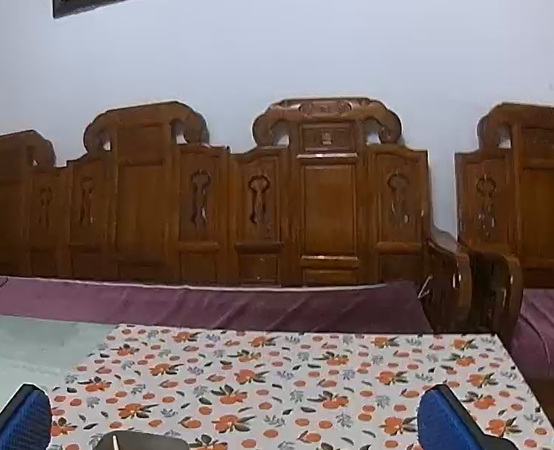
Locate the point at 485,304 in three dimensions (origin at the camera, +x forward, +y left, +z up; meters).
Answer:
(1.100, -0.553, -0.197)

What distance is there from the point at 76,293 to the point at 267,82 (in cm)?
103.8

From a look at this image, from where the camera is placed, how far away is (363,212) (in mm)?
1546

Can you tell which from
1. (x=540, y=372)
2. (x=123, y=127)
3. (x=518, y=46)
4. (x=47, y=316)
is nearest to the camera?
(x=540, y=372)

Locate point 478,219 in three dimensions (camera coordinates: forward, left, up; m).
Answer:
(1.485, -0.706, 0.030)

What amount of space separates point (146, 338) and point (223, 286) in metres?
0.642

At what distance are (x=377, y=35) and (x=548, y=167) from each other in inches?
30.34

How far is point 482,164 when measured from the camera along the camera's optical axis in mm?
1483

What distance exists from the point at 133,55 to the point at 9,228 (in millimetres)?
934

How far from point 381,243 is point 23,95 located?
1.653 meters

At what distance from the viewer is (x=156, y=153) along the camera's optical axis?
1.676 m

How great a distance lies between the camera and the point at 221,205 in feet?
5.344

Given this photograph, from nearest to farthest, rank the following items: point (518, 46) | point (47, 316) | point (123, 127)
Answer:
point (47, 316) < point (518, 46) < point (123, 127)

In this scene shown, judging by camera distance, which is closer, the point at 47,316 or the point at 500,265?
the point at 500,265

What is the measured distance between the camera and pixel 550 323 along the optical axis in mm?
1088

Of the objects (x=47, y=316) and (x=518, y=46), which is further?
(x=518, y=46)

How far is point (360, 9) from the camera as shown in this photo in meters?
1.507

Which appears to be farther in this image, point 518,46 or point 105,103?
point 105,103

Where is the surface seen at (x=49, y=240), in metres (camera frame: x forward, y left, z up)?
(1.741, 0.950, -0.054)

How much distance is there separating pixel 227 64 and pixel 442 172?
34.35 inches

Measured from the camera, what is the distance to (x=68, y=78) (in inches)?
68.16

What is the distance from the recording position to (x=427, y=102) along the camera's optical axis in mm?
1524

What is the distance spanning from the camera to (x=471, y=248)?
1.168 metres
